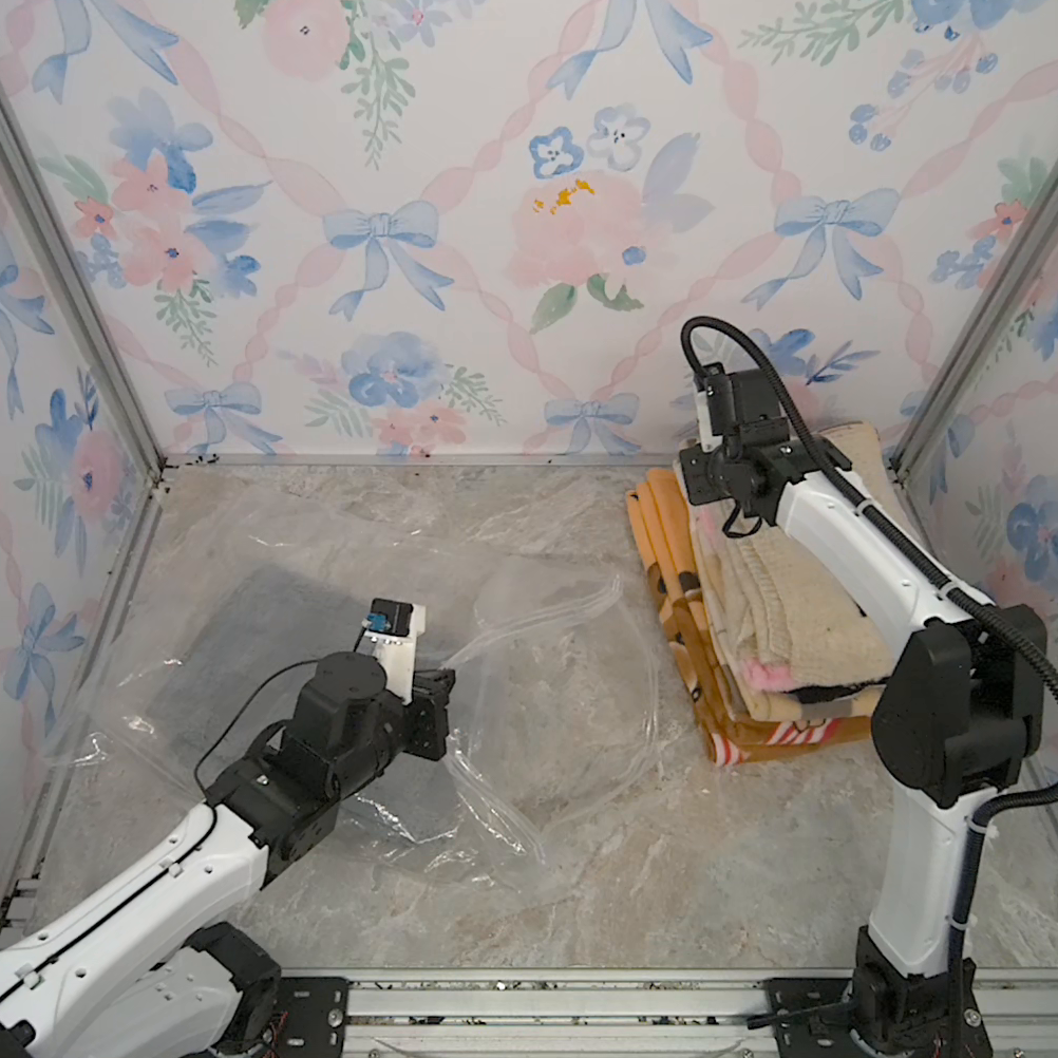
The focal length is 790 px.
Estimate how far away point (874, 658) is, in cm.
82.2
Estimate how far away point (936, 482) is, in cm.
121.7
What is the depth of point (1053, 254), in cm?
96.0
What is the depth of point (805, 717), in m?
0.87
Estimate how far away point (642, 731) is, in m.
0.94
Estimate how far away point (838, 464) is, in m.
0.68
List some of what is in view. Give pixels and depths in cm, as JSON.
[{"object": "grey fleece blanket", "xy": [244, 629], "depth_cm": 98.9}, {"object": "clear plastic vacuum bag", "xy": [558, 683], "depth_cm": 99.5}]
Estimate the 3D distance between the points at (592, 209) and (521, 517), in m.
0.43
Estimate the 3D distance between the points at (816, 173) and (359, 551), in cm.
75.5
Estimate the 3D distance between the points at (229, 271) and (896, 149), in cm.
82.0
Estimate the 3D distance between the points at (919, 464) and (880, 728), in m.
0.81
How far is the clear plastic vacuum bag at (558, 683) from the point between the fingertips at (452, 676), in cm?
22.5
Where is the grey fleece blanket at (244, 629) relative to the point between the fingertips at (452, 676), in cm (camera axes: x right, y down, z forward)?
-26.8, -2.8, 17.6
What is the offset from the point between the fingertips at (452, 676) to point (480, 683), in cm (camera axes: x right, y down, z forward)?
2.9, 1.8, 5.9
